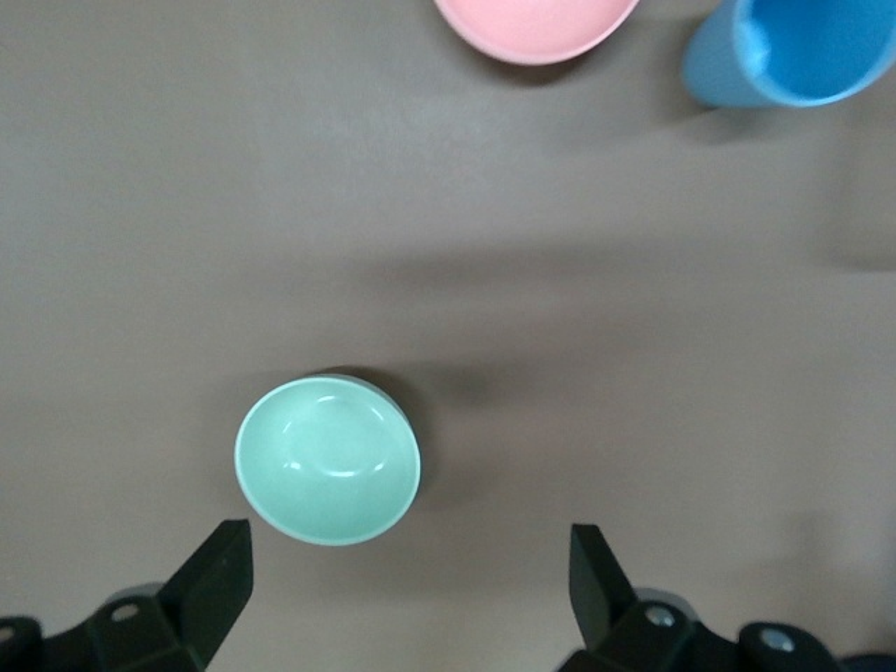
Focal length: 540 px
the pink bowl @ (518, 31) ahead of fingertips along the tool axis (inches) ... 8
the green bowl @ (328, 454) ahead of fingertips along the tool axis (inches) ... 11
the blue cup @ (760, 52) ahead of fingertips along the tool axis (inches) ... 9
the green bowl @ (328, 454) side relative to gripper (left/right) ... left
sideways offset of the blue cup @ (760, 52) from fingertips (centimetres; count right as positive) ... +22
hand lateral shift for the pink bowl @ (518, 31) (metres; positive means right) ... +0.06
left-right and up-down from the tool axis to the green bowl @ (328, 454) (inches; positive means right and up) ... -3, -3
